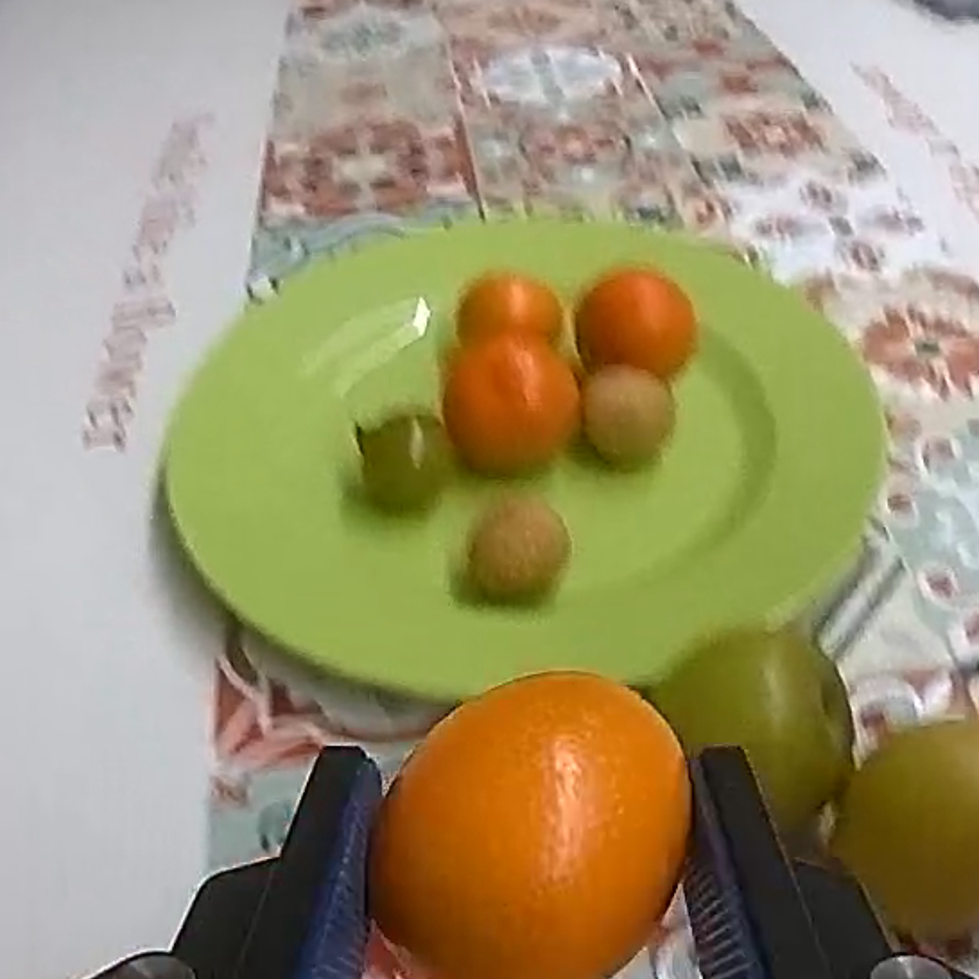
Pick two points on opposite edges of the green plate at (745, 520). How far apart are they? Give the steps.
Actual size ≈ 22.0 cm
Opposite edges: (163, 484), (882, 429)
Size in the image = √((882 − 163)² + (484 − 429)²) = 721 px
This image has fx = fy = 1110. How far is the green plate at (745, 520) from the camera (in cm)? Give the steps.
Depth = focal length × actual size ÷ size in the image = 1110 × 22.0 ÷ 721 = 33.9 cm
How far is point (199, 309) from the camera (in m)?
0.428
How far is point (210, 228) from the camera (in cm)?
47.5
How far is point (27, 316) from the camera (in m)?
0.433
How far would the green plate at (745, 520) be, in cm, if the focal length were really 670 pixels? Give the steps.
Depth = focal length × actual size ÷ size in the image = 670 × 22.0 ÷ 721 = 20.4 cm
